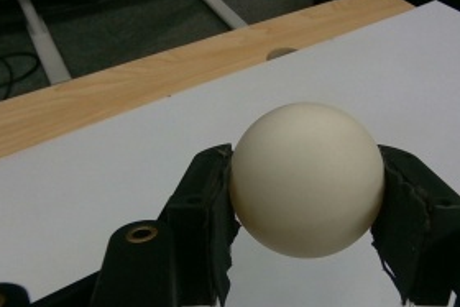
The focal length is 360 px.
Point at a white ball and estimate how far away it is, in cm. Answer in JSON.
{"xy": [306, 163], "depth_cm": 8.5}
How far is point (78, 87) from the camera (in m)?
0.353
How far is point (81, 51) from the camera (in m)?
1.378
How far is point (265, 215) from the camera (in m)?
0.087
